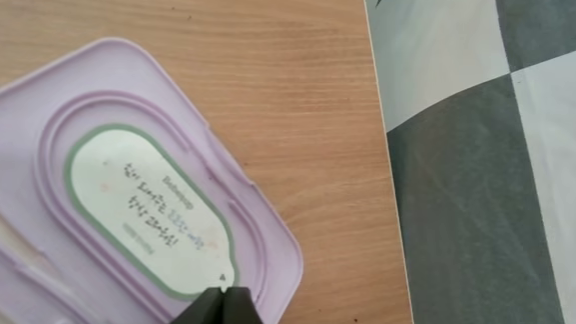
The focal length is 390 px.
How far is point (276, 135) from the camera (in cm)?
21.1
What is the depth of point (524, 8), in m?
0.19
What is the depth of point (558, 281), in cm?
18.1
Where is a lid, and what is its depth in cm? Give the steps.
Pixel: (91, 153)
Edges: (58, 270), (216, 138)
Apparent size = √((216 - 58)² + (270 - 138)²) = 206 px
Real size ≈ 8.8 cm
Distance = focal length × real size / apparent size = 390 × 8.8 / 206 = 16.7 cm
